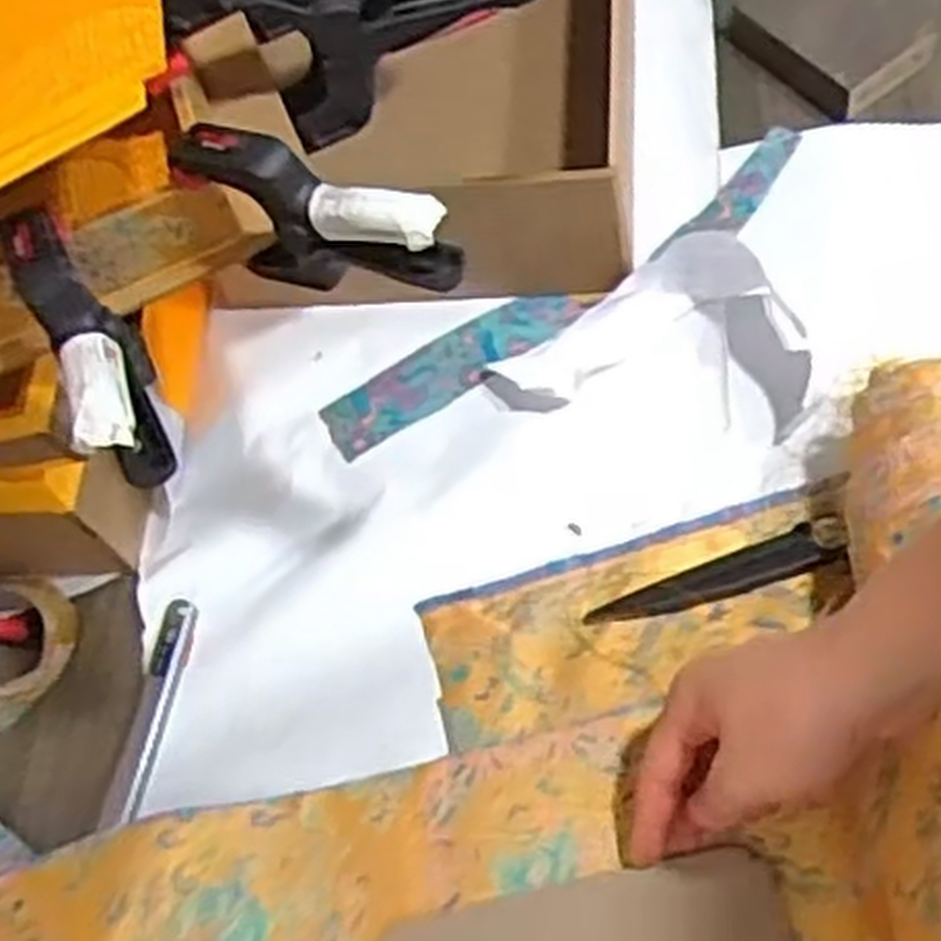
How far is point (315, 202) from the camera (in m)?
0.455
